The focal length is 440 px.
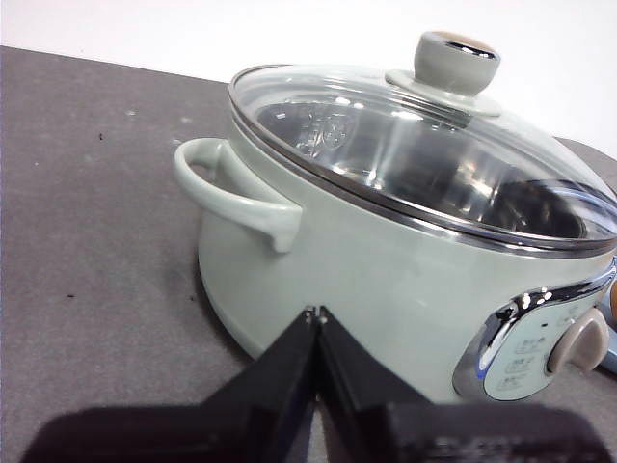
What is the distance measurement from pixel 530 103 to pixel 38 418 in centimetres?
98.8

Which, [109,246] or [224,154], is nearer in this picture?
[224,154]

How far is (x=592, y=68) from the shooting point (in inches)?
35.14

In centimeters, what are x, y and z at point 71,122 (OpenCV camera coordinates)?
(-26.2, -11.8, 47.2)

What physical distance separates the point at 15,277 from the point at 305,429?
0.831 feet

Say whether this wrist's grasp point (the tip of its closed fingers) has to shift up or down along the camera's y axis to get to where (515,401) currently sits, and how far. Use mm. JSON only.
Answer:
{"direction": "down", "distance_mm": 63}

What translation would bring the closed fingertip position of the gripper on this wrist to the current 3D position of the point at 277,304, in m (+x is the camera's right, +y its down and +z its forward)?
(-0.019, 0.009, 0.085)

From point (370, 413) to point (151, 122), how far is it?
0.528 metres

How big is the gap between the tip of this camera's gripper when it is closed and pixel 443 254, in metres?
0.071

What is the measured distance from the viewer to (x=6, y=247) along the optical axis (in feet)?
0.974

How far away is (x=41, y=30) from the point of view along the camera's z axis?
2.042ft

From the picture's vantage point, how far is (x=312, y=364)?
4.37 inches

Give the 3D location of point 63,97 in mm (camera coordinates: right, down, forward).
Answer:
(-298, -159, 520)

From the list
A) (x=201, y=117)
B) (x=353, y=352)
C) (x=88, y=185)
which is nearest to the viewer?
(x=353, y=352)

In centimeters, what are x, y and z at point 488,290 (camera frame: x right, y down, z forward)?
(7.4, 2.5, 18.8)

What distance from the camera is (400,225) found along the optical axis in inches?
6.81

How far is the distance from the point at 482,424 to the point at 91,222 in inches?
13.71

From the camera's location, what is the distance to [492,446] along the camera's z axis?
0.052m

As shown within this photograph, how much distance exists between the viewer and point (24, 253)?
297mm

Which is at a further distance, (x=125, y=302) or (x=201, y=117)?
(x=201, y=117)

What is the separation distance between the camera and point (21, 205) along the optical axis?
33.7cm

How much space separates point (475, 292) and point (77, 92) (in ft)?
1.789

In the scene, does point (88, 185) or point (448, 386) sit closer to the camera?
point (448, 386)

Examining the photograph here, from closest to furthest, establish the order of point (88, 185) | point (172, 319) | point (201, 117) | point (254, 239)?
point (254, 239) → point (172, 319) → point (88, 185) → point (201, 117)

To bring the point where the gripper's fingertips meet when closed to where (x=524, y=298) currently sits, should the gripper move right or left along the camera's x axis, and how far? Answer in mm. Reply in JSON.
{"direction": "right", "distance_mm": 92}

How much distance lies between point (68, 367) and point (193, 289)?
3.61 inches

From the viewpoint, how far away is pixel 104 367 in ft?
0.793
